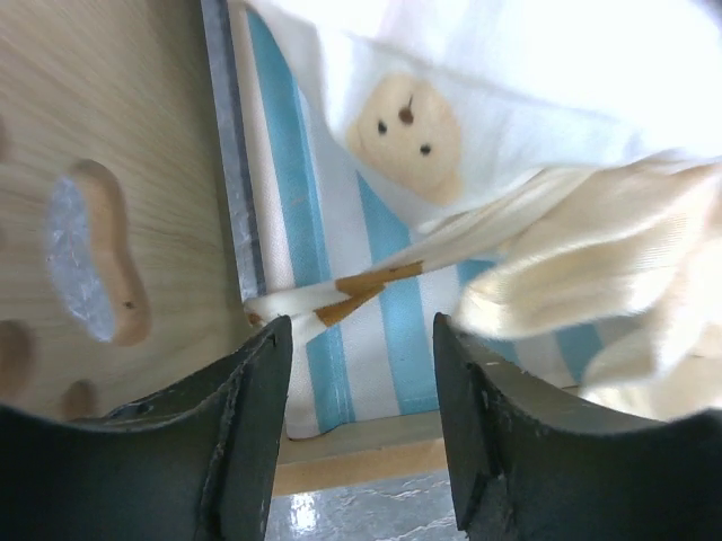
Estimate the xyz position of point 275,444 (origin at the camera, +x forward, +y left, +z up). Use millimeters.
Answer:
(123, 26, -48)

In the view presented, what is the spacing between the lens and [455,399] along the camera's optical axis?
11.5 cm

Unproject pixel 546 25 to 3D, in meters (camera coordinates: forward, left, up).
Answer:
(0.099, -0.040, 0.056)

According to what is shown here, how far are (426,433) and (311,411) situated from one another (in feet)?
0.157

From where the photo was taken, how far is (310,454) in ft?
0.558

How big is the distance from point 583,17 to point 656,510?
99mm

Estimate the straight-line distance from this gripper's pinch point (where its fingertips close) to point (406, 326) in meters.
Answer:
0.059

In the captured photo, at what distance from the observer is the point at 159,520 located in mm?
60

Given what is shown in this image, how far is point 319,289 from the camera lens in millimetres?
181

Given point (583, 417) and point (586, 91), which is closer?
point (583, 417)

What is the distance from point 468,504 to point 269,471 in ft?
0.165

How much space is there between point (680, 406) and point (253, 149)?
201 millimetres

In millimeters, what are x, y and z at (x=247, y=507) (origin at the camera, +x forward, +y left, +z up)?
(94, 26, -51)

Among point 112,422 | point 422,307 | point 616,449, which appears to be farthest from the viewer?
point 422,307

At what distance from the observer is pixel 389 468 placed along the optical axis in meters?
0.169

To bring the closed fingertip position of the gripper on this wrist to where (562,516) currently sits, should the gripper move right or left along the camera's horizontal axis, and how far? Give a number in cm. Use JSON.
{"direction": "right", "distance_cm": 2.9}

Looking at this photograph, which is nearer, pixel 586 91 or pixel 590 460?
pixel 590 460

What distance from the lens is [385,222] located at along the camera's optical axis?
204mm

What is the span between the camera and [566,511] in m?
0.058

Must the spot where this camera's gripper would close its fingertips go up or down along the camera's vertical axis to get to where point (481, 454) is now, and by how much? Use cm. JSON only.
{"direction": "down", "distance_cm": 1.8}

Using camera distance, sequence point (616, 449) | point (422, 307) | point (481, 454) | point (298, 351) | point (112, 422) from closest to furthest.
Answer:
point (616, 449), point (112, 422), point (481, 454), point (298, 351), point (422, 307)

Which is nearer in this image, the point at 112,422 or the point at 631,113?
the point at 112,422

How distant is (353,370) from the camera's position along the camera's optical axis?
20.0cm

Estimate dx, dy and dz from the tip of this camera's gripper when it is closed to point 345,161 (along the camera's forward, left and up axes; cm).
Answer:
(5.6, 0.8, 7.0)

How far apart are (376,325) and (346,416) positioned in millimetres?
42

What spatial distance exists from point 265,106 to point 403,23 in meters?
0.103

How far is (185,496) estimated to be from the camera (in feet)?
0.207
